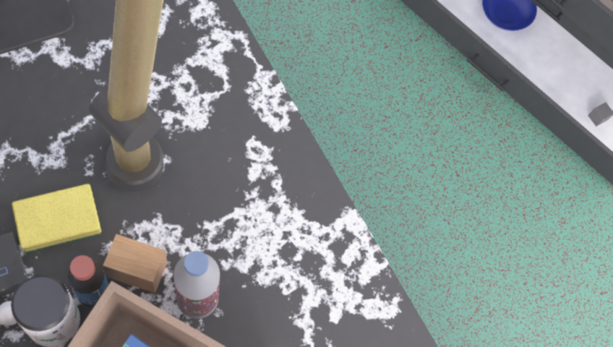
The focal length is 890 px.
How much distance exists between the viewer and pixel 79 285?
1.173 metres

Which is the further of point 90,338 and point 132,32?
point 90,338

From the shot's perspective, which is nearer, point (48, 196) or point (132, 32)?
point (132, 32)

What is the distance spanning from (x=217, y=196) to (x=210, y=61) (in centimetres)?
23.1

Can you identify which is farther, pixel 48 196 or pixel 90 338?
pixel 48 196

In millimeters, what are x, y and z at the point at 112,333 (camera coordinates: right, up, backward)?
(-271, -224, -1246)

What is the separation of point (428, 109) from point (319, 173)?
3.214 ft

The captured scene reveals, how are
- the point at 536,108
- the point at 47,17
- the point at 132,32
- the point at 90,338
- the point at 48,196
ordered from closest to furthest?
1. the point at 132,32
2. the point at 90,338
3. the point at 48,196
4. the point at 47,17
5. the point at 536,108

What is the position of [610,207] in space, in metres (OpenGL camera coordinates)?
(0.765, -0.085, -2.244)

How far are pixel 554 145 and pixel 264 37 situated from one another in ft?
2.619

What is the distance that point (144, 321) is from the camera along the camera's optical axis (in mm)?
1223

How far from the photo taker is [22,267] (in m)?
1.242

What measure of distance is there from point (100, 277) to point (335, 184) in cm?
38.8

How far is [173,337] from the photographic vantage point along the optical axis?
1213mm

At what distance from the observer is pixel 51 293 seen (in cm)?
115.1

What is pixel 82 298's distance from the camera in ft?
3.996

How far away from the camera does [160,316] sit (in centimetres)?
114.5

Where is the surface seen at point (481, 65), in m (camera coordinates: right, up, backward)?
(0.456, 0.281, -2.323)

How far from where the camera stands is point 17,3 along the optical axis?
1417 mm

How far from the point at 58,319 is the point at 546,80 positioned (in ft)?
5.233

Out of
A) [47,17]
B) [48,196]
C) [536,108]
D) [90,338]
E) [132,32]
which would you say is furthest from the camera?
[536,108]

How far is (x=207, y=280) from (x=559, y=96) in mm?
1473

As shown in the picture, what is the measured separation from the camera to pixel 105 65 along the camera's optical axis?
4.607 ft
